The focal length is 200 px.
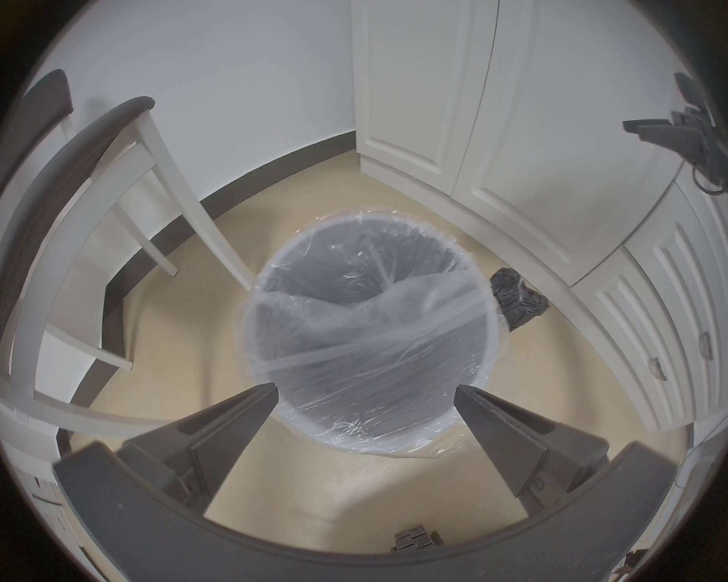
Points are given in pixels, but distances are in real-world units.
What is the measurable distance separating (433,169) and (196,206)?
547mm

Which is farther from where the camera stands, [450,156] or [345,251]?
[450,156]

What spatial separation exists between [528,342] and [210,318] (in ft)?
2.574

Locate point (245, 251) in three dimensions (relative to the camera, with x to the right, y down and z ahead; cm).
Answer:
(-34.5, -11.8, 51.4)

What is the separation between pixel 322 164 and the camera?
753 mm

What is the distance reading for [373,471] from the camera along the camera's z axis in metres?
0.268

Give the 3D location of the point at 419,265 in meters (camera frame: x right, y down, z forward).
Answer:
(0.066, -0.031, 0.225)

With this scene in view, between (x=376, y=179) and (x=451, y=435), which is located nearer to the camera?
(x=451, y=435)

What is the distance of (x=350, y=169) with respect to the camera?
72.2 cm

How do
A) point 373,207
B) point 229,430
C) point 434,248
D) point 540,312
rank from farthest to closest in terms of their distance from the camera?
point 373,207 → point 540,312 → point 434,248 → point 229,430

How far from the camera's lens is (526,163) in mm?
282

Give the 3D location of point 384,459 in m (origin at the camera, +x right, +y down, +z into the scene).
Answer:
(0.037, 0.298, 0.279)

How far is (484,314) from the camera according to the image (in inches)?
6.48

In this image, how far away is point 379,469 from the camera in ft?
0.887

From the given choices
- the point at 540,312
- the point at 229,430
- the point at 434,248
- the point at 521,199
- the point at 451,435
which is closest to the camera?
the point at 229,430

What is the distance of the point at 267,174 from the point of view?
63.9 cm

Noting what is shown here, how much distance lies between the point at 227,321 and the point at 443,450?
0.536m

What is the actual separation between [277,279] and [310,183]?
2.106ft

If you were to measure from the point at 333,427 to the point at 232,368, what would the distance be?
1.167 feet

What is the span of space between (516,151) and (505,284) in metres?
0.284

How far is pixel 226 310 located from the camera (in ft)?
1.390

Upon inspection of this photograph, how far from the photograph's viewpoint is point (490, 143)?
0.310 meters
